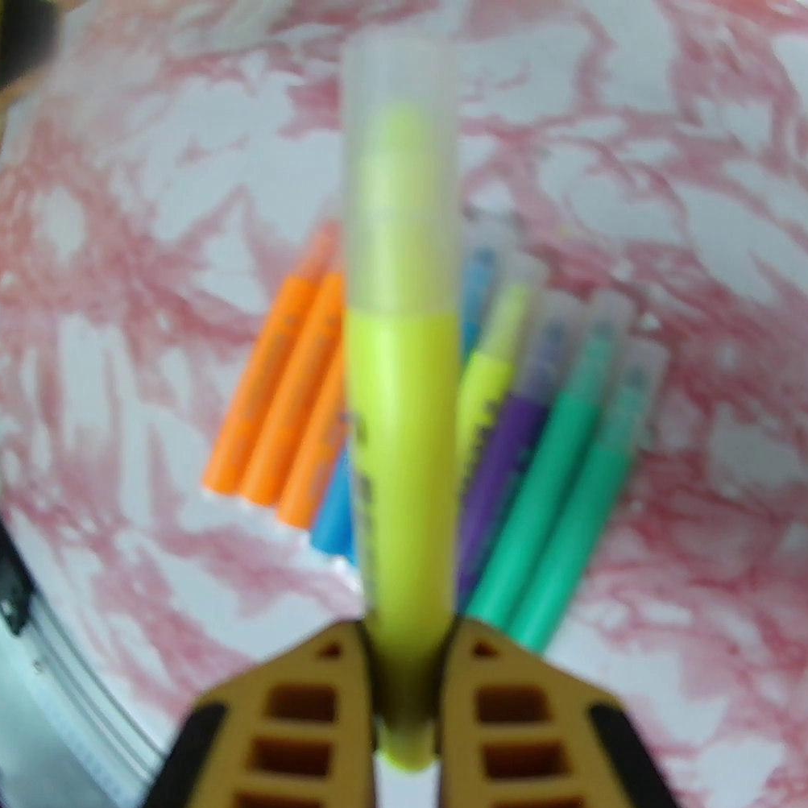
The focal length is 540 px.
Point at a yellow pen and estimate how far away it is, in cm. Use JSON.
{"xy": [402, 213], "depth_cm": 6.0}
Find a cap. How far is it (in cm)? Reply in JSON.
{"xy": [399, 76], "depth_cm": 5.6}
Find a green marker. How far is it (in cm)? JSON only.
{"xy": [610, 457], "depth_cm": 15.5}
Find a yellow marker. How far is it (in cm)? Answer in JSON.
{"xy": [488, 374], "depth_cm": 17.0}
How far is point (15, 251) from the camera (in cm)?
31.8
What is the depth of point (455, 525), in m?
0.075
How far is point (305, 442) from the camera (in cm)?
19.0
